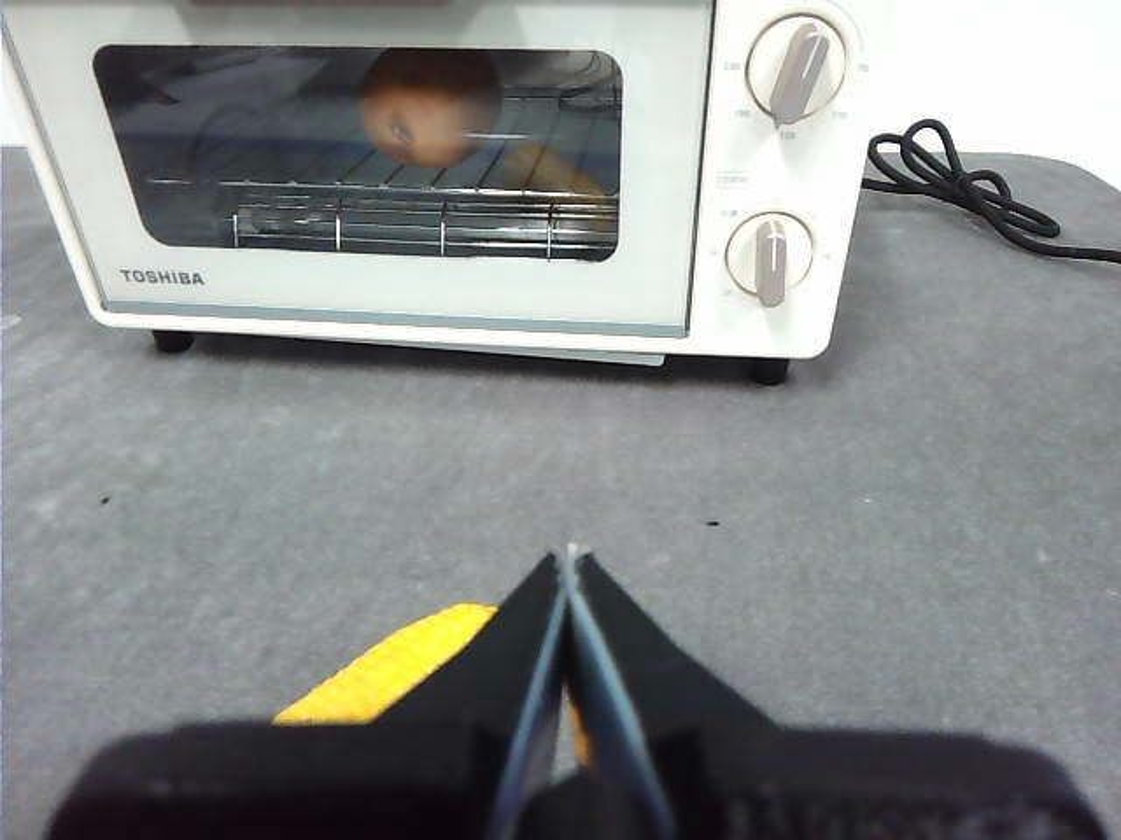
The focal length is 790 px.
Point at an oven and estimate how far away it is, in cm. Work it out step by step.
Position in the image: (438, 291)
Opposite edges: (44, 192), (859, 192)
Size in pixels = 859 - 44 = 815 px
Real size ≈ 35.9 cm
Depth = focal length * real size / size in pixels = 790 * 35.9 / 815 = 34.8 cm
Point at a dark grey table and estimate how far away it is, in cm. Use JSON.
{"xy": [911, 508], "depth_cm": 32.3}
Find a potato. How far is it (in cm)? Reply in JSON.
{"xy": [424, 104], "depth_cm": 32.6}
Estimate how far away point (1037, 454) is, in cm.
35.3
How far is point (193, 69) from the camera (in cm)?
32.5
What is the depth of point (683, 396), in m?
0.393
